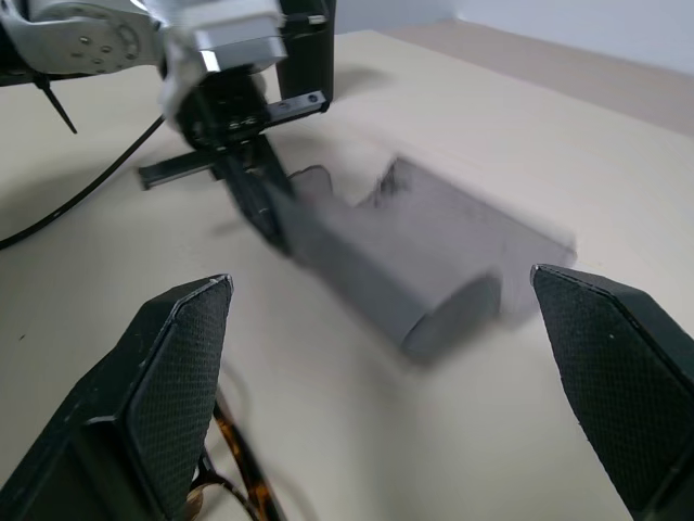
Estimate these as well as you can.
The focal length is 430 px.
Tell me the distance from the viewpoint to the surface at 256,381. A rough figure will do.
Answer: 0.20 m
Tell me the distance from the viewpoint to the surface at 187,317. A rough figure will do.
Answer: 0.08 m
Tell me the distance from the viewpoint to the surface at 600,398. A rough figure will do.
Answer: 0.07 m
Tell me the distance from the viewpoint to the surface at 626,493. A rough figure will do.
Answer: 0.07 m
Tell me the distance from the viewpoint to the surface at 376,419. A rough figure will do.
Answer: 0.18 m
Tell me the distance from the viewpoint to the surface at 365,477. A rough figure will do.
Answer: 0.17 m
